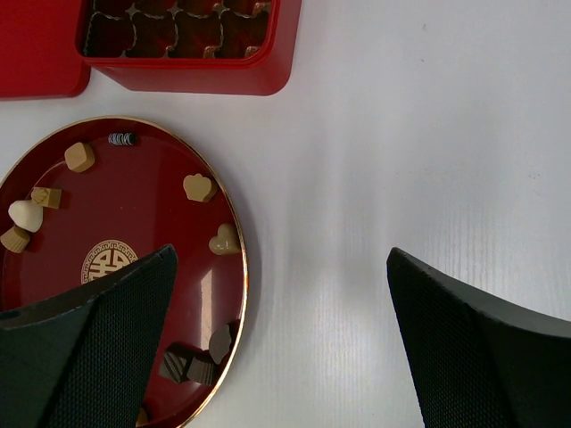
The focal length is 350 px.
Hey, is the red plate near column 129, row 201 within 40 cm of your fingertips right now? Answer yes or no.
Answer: Yes
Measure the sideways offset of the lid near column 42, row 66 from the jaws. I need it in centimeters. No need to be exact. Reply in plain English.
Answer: 27 cm to the left, approximately.
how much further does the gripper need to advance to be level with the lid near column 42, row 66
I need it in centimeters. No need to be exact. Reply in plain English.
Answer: 29 cm or so.
